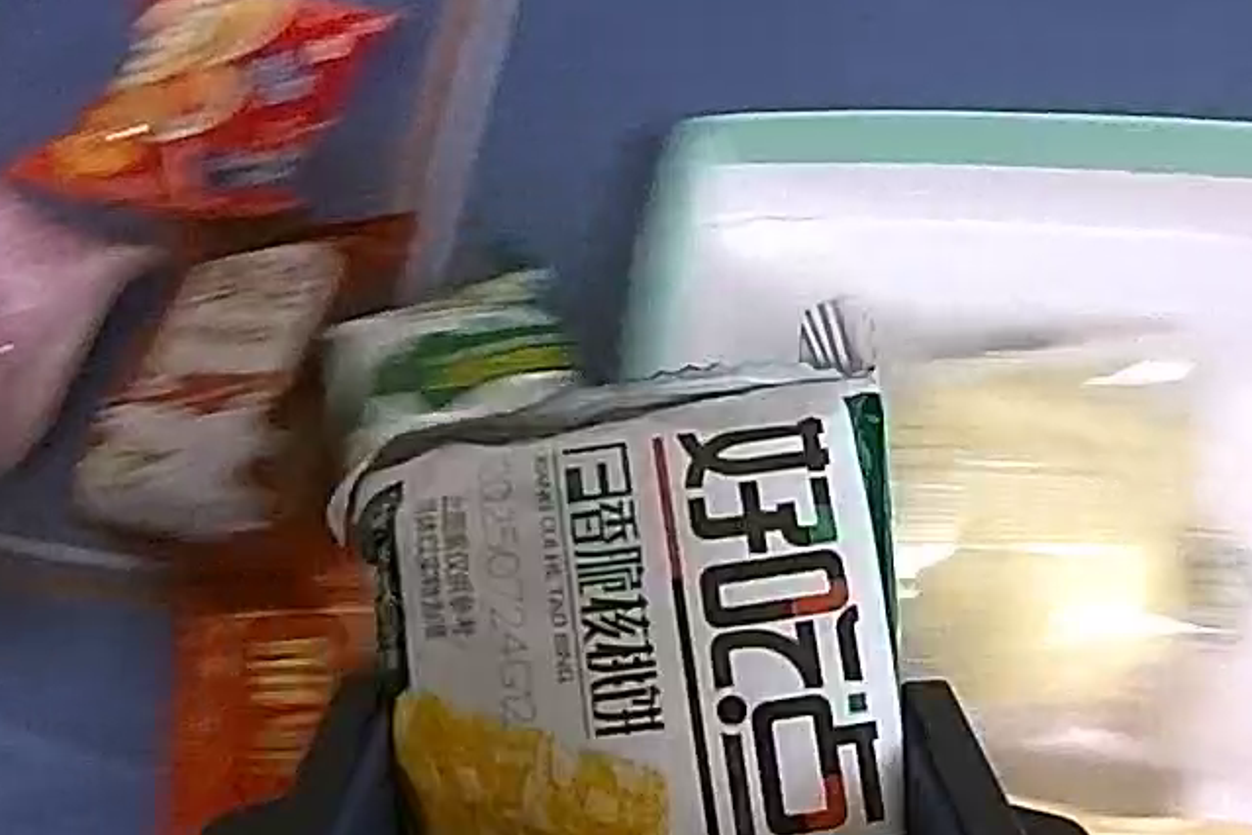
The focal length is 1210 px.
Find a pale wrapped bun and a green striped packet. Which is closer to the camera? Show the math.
Pale wrapped bun: pixel (1060, 498), depth ≈ 16.3 cm
Green striped packet: pixel (453, 342), depth ≈ 21.5 cm
Compare the depths: 16.3 < 21.5
Closer to the camera: pale wrapped bun
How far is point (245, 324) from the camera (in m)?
0.234
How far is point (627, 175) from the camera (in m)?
0.254
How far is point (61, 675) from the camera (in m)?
0.235
